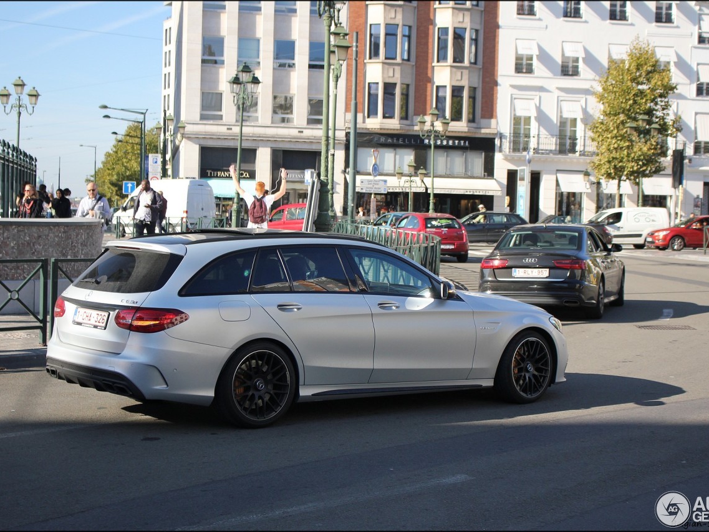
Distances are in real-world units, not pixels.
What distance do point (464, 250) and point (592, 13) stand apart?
3585cm

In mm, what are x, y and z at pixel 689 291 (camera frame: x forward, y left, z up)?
(19949, -7669, -586)

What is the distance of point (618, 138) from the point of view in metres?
51.8

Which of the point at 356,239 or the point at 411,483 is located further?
the point at 356,239

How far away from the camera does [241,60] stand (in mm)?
52512

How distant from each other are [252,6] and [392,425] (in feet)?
160

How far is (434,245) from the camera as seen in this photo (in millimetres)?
15058

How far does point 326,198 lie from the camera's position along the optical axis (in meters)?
16.9

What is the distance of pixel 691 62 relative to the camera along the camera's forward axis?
58172 millimetres

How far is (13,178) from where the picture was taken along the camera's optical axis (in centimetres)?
2544

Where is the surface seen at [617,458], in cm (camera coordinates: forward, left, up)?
(619, -187, -137)

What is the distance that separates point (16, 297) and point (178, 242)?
377cm

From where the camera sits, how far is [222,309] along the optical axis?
6.74 metres

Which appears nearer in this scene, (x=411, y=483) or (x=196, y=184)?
(x=411, y=483)

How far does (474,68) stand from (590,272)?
44.7 metres

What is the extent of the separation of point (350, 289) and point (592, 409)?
2.54 meters

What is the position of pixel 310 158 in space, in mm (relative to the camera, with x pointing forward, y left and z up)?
(54262, 2768, 6743)

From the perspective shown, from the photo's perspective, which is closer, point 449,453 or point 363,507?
point 363,507

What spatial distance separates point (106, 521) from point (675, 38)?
2343 inches

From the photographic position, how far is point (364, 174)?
5641cm

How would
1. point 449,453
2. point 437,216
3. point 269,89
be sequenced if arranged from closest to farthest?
point 449,453 < point 437,216 < point 269,89

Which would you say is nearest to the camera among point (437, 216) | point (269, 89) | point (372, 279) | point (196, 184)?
point (372, 279)

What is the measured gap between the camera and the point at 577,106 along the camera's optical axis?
5821cm
